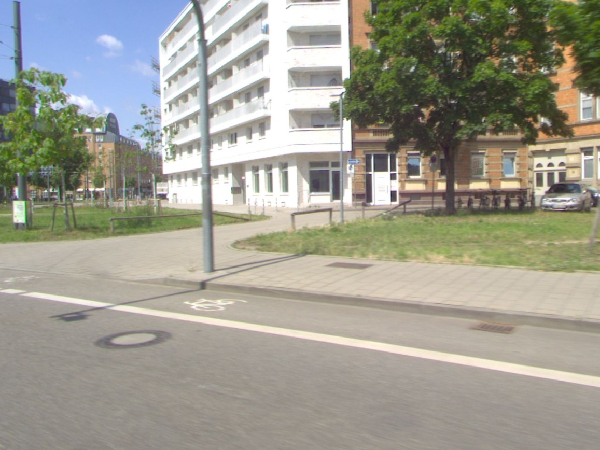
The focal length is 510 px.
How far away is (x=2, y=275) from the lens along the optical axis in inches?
447

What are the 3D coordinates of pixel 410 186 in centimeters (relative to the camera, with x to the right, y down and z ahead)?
(797, -265, 3576)

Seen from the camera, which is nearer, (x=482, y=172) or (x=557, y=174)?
(x=557, y=174)

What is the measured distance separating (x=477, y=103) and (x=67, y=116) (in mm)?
16555

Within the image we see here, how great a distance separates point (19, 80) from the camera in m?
19.6

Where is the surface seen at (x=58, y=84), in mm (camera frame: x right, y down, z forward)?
(-8873, -5051, 19835)

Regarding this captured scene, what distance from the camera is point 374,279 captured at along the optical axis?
336 inches

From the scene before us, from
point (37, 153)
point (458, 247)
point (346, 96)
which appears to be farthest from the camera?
point (346, 96)

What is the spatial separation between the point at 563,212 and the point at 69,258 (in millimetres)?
17352

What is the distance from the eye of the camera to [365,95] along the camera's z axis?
21.6m

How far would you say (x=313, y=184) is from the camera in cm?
3749

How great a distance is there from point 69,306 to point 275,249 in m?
5.43

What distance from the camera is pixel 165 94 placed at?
66834 mm

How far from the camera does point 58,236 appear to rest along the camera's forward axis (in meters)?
19.2

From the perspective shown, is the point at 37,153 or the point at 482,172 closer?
the point at 37,153

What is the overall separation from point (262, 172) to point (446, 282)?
116 feet

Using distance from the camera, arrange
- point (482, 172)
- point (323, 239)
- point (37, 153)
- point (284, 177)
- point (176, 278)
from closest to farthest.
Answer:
1. point (176, 278)
2. point (323, 239)
3. point (37, 153)
4. point (482, 172)
5. point (284, 177)

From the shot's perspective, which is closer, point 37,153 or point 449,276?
point 449,276

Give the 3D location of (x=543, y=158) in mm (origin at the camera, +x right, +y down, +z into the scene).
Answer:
(17631, -4625, 35023)

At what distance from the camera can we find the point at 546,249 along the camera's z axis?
11.0 metres

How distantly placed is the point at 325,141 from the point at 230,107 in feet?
53.4

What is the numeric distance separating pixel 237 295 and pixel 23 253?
900cm

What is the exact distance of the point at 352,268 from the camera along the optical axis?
9.72m
